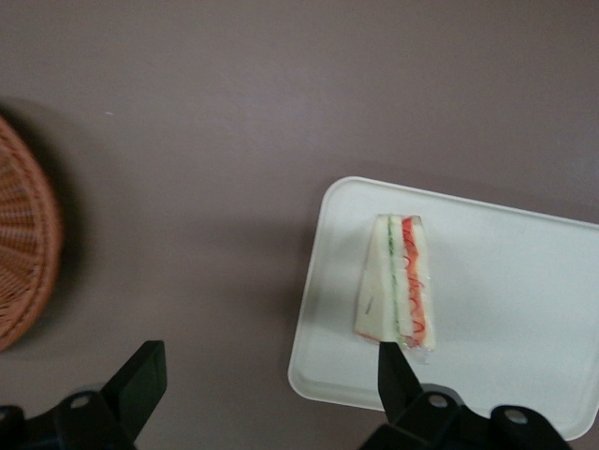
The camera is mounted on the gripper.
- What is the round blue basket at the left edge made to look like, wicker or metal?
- Wicker, but it's orange-brown, not blue.
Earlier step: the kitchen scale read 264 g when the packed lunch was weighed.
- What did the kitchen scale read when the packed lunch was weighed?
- The kitchen scale read 264 g.
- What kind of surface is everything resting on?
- A plain grey-brown surface.
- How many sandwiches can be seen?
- There is one sandwich.
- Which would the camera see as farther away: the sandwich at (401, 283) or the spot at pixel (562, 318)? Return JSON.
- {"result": "spot at pixel (562, 318)"}
